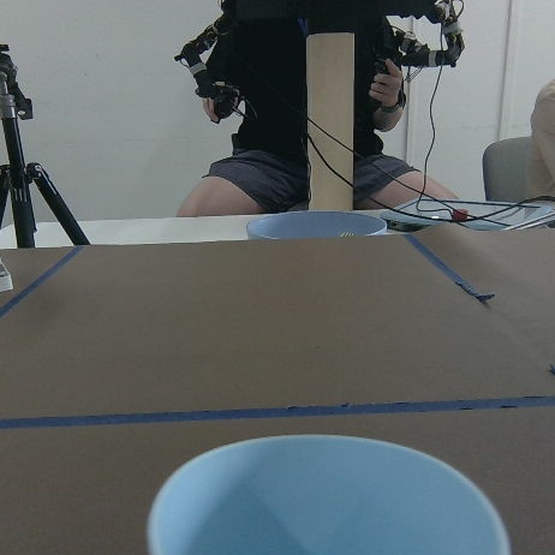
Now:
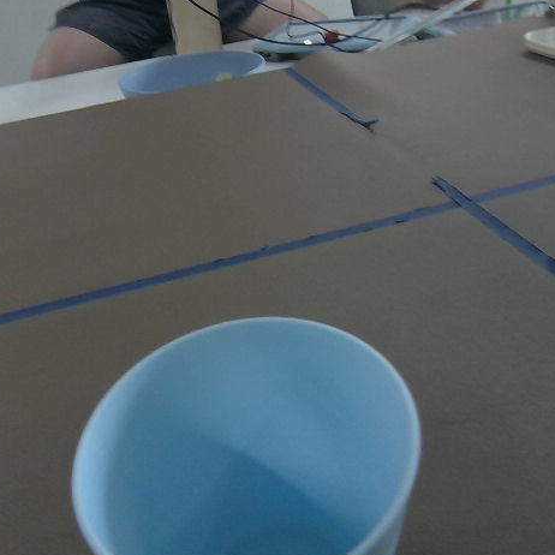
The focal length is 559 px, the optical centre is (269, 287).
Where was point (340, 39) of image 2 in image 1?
[468, 218]
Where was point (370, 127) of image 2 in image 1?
[485, 302]
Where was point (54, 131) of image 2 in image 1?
[176, 257]
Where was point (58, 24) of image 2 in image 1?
[210, 173]
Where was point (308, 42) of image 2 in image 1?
[435, 217]
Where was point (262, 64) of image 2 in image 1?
[384, 228]
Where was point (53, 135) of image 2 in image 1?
[174, 260]
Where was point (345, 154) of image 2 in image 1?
[454, 324]
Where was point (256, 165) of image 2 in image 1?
[357, 319]
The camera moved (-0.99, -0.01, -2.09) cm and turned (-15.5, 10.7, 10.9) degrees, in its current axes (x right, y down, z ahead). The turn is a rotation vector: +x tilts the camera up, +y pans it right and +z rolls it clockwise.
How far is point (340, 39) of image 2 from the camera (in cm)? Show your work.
In image 1: (468, 218)
Lens distortion: small
Corrected for the turn = (468, 218) rotated by (15.5, -10.7, -10.9) degrees = (336, 34)
Parallax in y = 34 - 39 = -5 px, too small to triangulate
Estimated depth ~ 105.7 cm
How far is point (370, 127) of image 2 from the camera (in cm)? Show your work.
In image 1: (485, 302)
Lens distortion: small
Corrected for the turn = (485, 302) rotated by (15.5, -10.7, -10.9) degrees = (362, 120)
Parallax in x = 362 - 370 = -8 px, too small to triangulate
Estimated depth ~ 48.8 cm
